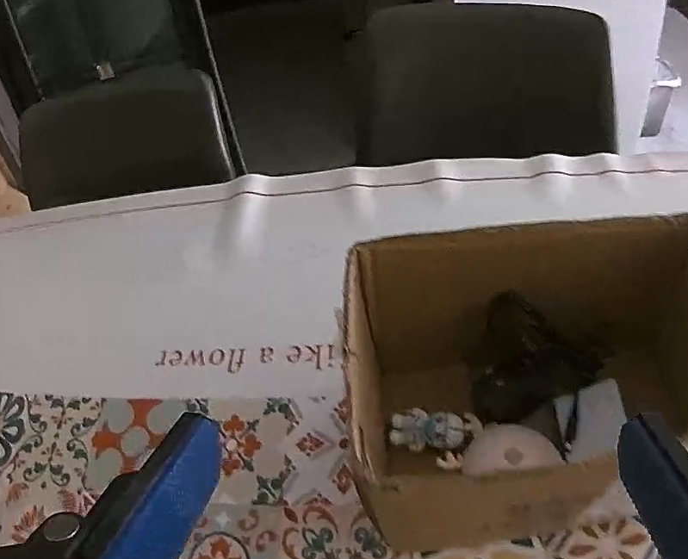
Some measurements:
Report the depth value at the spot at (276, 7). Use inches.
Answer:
~123.7 inches
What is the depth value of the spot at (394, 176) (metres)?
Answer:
~0.599 metres
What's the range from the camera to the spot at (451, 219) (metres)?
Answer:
~0.540 metres
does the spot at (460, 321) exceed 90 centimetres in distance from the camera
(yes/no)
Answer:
No
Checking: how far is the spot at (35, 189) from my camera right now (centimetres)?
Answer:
~73.6 centimetres
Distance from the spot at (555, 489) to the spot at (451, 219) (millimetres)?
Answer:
~352 millimetres
